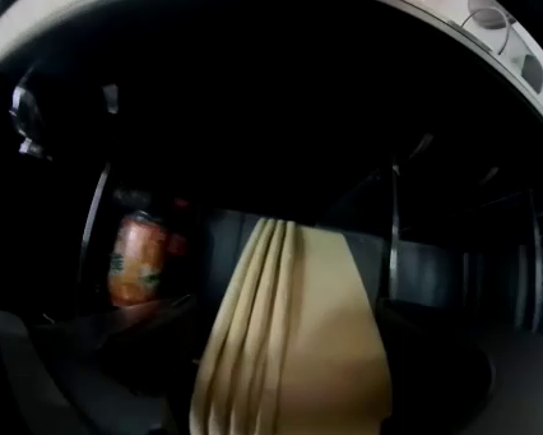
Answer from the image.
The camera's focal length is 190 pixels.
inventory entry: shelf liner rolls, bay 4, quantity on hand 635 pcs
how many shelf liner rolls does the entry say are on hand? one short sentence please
the entry lists 635 pcs on hand.

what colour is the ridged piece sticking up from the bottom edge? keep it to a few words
pale cream or beige

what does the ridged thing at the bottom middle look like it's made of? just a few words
maybe plastic or rubber

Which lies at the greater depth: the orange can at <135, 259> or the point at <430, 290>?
The point at <430, 290>

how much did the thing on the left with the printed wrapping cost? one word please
unknown

